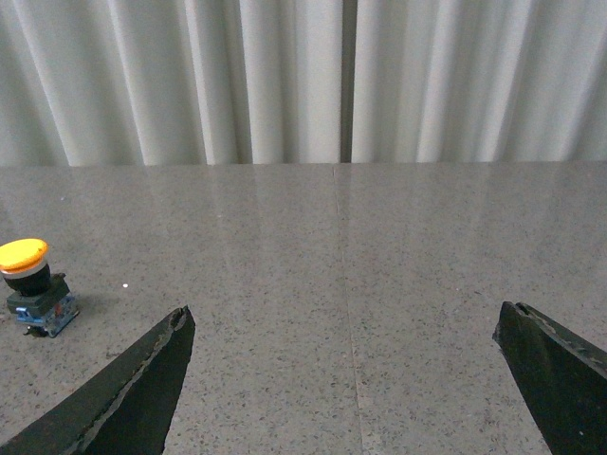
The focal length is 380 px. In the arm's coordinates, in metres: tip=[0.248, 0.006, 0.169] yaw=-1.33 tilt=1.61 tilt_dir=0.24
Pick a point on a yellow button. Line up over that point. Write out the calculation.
Yellow button: pixel (22, 255)
Where the gripper would land: below the image
Offset right in the image ≈ -0.224 m
Offset up in the image ≈ 0.162 m
Image right, in the arm's axes = (cos(yaw), sin(yaw)) = (cos(-1.33), sin(-1.33)) = (0.238, -0.971)
Image up, in the arm's axes = (-sin(yaw), cos(yaw)) = (0.971, 0.238)
Move = offset right × image right + offset up × image up = -0.224 × (0.238, -0.971) + 0.162 × (0.971, 0.238) = (0.104, 0.256) m
Goal = tip + move = (0.248, 0.006) + (0.104, 0.256) = (0.352, 0.262) m
Length of the move = √(0.104² + 0.256²) = 0.276 m
Lined up already (within 0.02 m)? 0.276 ≥ 0.02, so no
